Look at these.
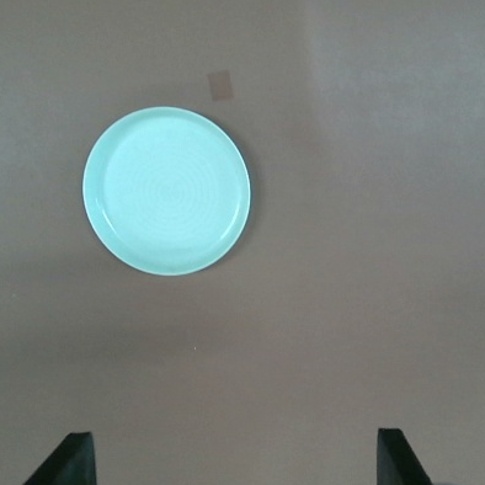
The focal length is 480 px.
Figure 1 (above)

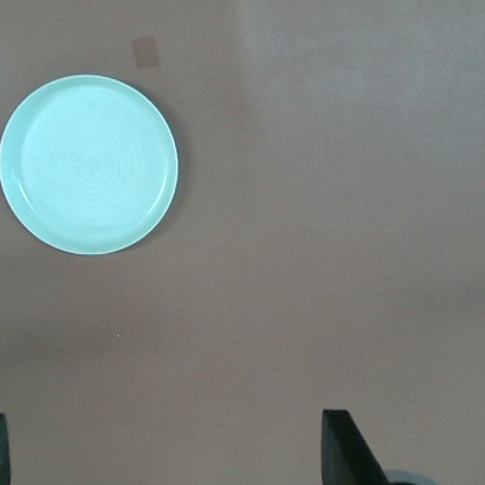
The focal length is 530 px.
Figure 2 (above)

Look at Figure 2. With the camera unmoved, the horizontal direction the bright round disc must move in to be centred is right.
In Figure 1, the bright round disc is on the left.
